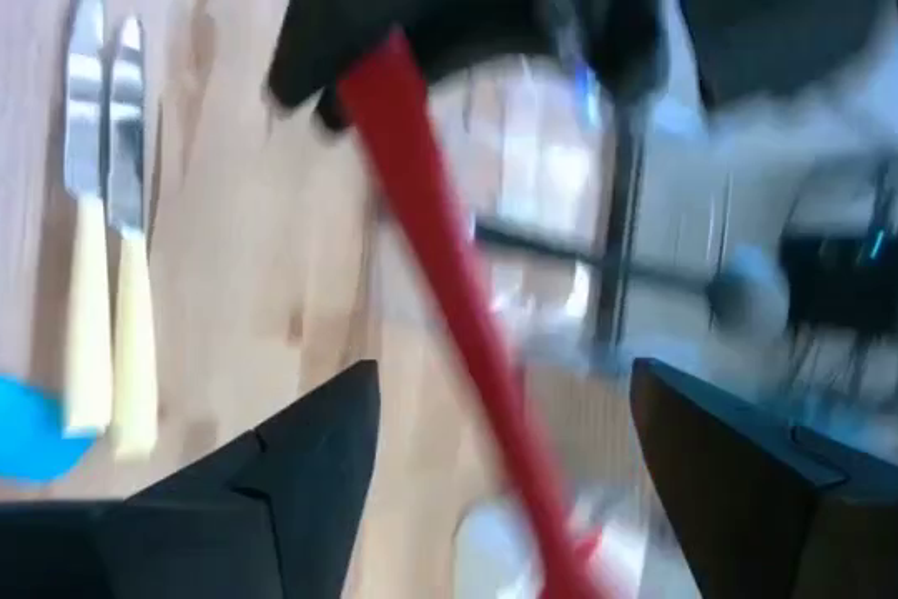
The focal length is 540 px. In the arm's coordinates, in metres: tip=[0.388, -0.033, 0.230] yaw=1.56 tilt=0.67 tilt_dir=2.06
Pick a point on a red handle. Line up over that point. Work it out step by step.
Red handle: at (454, 300)
Going straight down, the gripper lands at: (246, 307)
Gap right in the picture ≈ 0.005 m
Gap up in the picture ≈ 0.015 m
Picture right, in the arm's axes = (cos(yaw), sin(yaw)) = (cos(1.56), sin(1.56)) = (0.011, 1.000)
Picture up, in the arm's axes = (-sin(yaw), cos(yaw)) = (-1.000, 0.011)
Move = gap right × picture right + gap up × picture up = 0.005 × (0.011, 1.000) + 0.015 × (-1.000, 0.011) = (-0.015, 0.005) m
Target = tip + move = (0.388, -0.033) + (-0.015, 0.005) = (0.373, -0.028) m
Length of the move = √((-0.015)² + 0.005²) = 0.016 m
Lined up before moving (within 0.02 m)? 0.016 < 0.02, so yes
